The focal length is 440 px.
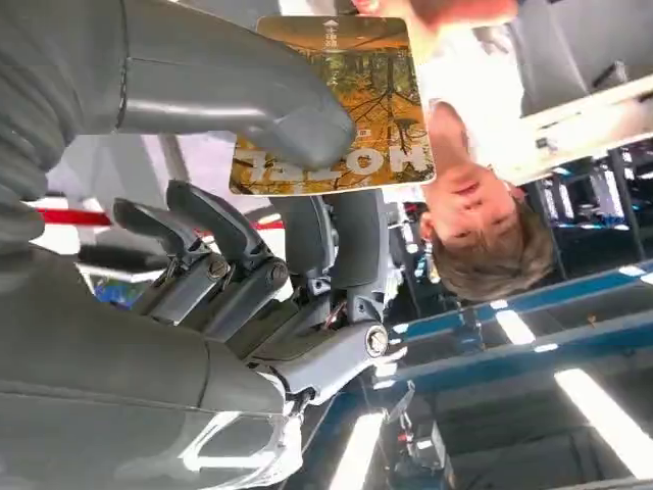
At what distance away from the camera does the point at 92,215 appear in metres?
1.340

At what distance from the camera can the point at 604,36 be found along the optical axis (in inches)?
89.95

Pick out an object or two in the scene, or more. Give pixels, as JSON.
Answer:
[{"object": "card", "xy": [379, 102]}]

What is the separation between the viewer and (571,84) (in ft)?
7.475

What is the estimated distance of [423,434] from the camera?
2.093 meters

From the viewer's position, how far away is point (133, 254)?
1305 mm

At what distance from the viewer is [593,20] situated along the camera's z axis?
2296 millimetres

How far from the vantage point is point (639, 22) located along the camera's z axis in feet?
7.318

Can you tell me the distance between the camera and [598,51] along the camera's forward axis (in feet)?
7.542
